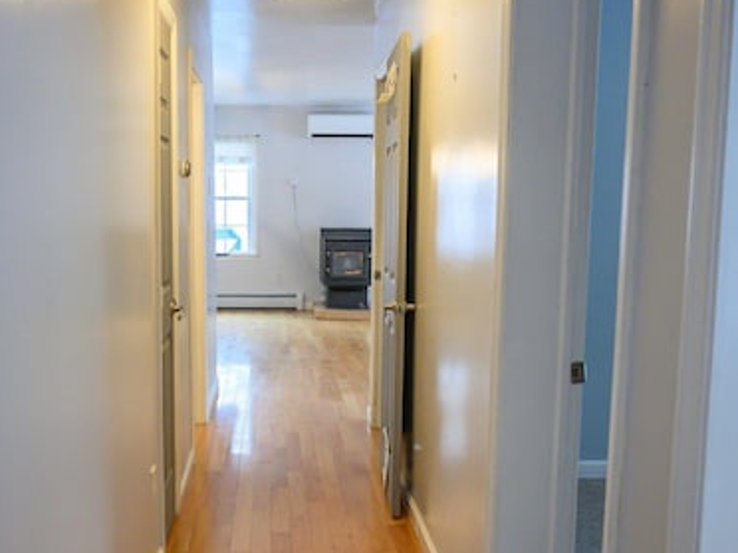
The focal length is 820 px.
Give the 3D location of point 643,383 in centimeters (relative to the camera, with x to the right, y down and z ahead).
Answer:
(45, 18, 140)

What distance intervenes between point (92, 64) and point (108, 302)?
23.2 inches

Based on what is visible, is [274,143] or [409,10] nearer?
[409,10]

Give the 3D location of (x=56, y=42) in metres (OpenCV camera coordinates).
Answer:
(-0.61, -0.46, 1.59)

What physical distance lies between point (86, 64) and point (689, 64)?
50.3 inches

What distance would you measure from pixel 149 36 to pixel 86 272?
1.24 m

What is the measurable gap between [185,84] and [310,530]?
2158 mm

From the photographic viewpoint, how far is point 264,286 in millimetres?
10771

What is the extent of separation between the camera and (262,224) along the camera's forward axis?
10667 millimetres

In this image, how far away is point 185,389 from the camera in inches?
156

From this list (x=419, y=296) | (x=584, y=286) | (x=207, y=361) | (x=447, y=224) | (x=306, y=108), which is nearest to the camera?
(x=584, y=286)

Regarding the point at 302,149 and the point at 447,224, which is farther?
the point at 302,149

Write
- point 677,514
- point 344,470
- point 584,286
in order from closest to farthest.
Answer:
point 677,514
point 584,286
point 344,470

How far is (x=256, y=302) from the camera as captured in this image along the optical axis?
35.4 feet

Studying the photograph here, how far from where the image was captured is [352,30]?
233 inches

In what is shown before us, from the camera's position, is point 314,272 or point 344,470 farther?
point 314,272

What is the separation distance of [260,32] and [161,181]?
2.86 m

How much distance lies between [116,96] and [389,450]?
6.66 ft

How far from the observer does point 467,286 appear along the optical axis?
2.61 m

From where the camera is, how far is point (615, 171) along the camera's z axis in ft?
13.1

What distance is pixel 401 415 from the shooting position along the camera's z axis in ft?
11.5

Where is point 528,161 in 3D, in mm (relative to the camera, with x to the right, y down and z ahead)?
(405, -293, 2164)

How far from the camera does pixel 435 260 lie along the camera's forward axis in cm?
316
